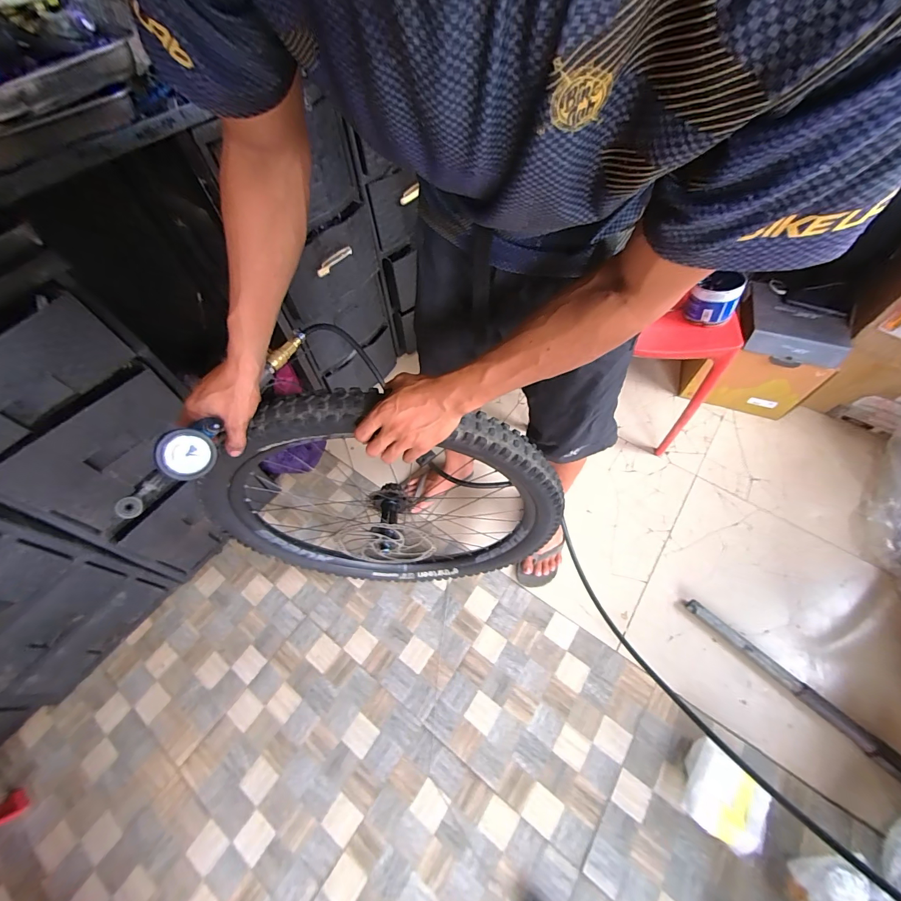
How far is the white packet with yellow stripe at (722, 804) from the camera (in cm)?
77.7
